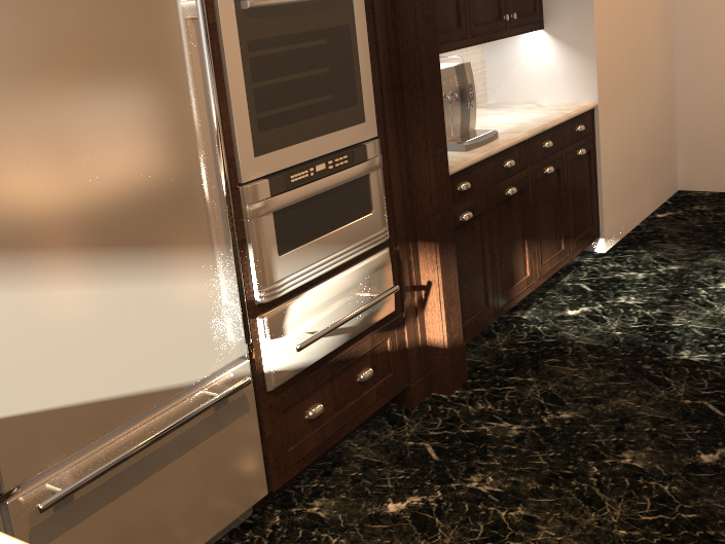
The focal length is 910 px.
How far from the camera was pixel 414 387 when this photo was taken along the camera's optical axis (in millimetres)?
3744

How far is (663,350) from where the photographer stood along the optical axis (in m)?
4.02

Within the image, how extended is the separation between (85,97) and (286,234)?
0.88m

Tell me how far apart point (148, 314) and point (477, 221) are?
193cm

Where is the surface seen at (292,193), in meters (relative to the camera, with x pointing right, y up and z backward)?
(-0.23, 0.26, -2.96)

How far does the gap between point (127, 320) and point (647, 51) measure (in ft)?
14.4

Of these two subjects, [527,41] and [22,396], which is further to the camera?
[527,41]

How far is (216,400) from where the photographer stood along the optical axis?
9.00 feet

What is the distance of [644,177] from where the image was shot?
5895 millimetres

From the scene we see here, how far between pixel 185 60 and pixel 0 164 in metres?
0.65

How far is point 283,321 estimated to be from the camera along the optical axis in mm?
3003

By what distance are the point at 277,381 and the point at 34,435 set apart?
0.89 meters

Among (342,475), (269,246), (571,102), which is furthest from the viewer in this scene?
(571,102)

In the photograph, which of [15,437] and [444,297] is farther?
[444,297]

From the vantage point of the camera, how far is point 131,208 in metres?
2.46

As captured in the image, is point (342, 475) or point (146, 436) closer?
point (146, 436)

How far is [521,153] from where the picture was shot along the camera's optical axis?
4386 mm

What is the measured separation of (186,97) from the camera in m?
2.57

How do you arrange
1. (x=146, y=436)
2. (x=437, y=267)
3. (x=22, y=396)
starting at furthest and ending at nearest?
(x=437, y=267) → (x=146, y=436) → (x=22, y=396)

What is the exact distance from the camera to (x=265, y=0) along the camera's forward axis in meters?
2.74

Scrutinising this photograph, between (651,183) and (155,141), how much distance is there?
171 inches

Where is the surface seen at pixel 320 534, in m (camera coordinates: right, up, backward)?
(-0.13, -0.83, -3.01)

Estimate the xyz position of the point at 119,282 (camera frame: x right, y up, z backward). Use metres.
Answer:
(-0.65, -0.03, -2.45)
